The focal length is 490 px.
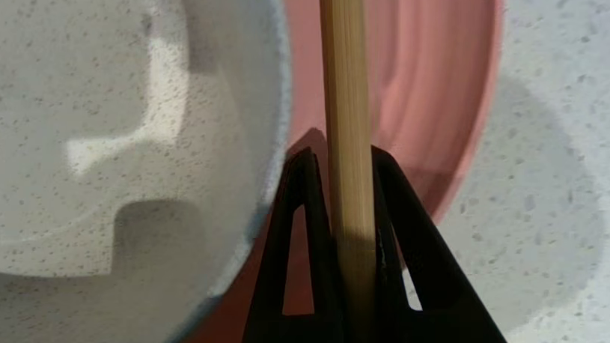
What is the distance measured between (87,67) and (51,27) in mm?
13

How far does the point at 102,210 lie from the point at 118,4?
0.056 metres

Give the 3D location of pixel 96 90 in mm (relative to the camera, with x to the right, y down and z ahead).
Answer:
(-57, -22, 132)

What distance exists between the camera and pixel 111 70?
133 mm

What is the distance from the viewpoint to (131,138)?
0.134 meters

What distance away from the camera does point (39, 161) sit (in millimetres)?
130

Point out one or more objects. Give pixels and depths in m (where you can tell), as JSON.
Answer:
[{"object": "white bowl", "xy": [49, 101], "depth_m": 0.130}, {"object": "pink plate", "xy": [423, 49], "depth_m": 0.146}, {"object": "single chopstick", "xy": [342, 64]}]

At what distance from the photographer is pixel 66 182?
0.431 ft

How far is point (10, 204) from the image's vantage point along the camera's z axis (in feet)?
0.422

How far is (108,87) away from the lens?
0.133m

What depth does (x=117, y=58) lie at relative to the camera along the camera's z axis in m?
0.133

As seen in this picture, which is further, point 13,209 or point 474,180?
point 474,180

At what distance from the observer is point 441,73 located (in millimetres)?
142

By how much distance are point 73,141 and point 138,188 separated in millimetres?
21

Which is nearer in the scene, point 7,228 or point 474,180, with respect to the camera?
point 7,228

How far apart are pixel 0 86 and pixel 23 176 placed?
2.4 cm

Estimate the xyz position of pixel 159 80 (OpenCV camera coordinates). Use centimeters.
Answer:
(-4.1, -2.5, 13.5)
